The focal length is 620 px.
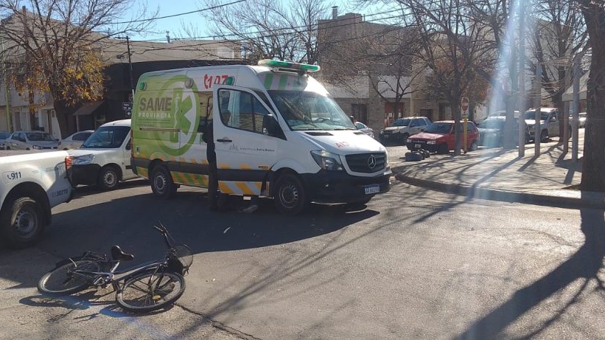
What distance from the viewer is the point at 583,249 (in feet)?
25.6

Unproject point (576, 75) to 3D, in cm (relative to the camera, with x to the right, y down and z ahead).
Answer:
(767, -264, 1727)

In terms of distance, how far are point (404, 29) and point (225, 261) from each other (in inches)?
784

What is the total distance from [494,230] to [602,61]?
16.8 feet

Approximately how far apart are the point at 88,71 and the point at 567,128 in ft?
65.1

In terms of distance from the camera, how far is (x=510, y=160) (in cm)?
2129

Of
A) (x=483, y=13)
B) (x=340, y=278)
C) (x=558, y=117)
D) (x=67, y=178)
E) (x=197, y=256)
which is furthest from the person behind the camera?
(x=558, y=117)

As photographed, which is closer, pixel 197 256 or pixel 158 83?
pixel 197 256

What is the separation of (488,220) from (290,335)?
5.87 meters

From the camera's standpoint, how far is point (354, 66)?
102 feet

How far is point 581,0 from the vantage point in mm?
11461

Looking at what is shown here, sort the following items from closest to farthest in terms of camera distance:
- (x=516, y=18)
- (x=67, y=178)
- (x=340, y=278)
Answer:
(x=340, y=278), (x=67, y=178), (x=516, y=18)

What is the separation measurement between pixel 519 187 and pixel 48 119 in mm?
44738

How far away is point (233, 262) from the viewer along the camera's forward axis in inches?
306

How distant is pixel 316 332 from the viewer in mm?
5216

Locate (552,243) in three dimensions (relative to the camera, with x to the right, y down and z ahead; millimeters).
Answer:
(3317, 978, 8138)

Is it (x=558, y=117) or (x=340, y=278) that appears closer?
(x=340, y=278)

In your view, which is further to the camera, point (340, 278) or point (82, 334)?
point (340, 278)

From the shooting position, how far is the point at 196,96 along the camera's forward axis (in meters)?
12.4

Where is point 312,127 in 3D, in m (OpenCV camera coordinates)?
(0.17, -0.73, 10.80)

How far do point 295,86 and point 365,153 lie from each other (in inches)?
79.0

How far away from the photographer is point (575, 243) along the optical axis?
8.20 meters

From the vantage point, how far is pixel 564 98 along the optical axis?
73.9ft
